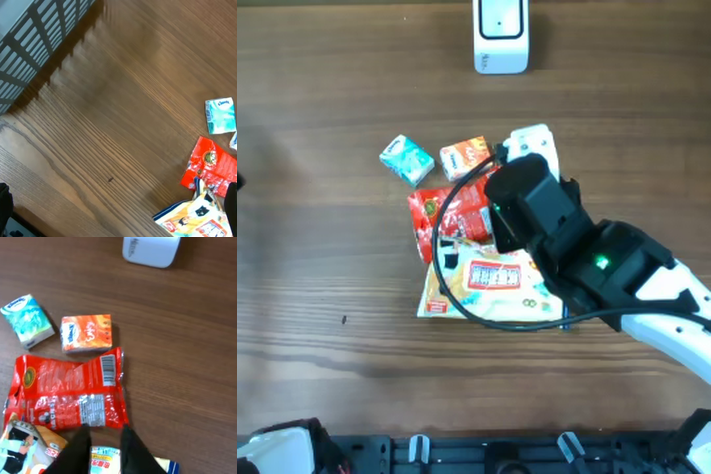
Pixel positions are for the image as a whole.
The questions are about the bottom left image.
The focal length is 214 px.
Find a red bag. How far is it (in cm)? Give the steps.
Pixel: (68, 392)
Opposite edges: (7, 397), (122, 387)
Span in the image = √((122 − 7)² + (397 − 387)²) = 115 px
Actual span ≈ 15.5 cm
Distance from the camera = focal length × actual span ÷ span in the image = 214 × 15.5 ÷ 115 = 28.8 cm
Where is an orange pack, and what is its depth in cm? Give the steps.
Pixel: (86, 332)
Opposite edges: (61, 335), (111, 332)
Span in the image = √((111 − 61)² + (335 − 332)²) = 50 px
Actual span ≈ 7.4 cm
Distance from the camera = focal length × actual span ÷ span in the image = 214 × 7.4 ÷ 50 = 31.7 cm
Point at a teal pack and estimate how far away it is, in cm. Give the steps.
Pixel: (27, 320)
Opposite edges: (15, 300), (41, 341)
Span in the image = √((41 − 15)² + (341 − 300)²) = 49 px
Actual span ≈ 7.5 cm
Distance from the camera = focal length × actual span ÷ span in the image = 214 × 7.5 ÷ 49 = 32.8 cm
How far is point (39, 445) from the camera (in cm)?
23.1
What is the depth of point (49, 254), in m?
0.40
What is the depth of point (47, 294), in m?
0.37
